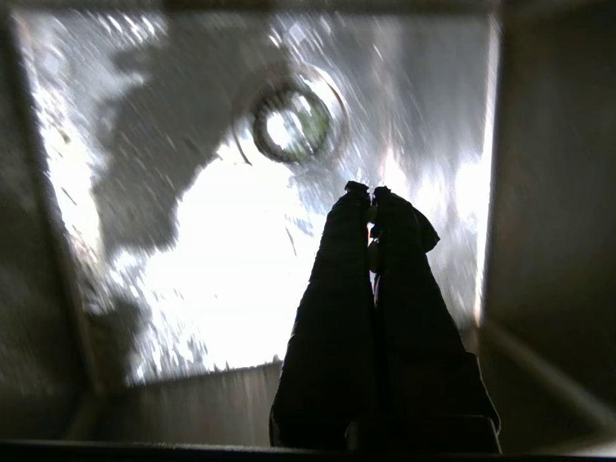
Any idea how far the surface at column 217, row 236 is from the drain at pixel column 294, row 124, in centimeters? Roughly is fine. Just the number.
14
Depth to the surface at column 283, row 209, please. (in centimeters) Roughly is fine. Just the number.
47
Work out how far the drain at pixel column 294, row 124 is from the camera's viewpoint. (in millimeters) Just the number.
446
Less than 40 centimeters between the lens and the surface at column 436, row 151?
No.
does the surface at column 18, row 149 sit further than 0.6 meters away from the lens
No.
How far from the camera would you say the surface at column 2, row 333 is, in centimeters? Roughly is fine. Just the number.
34
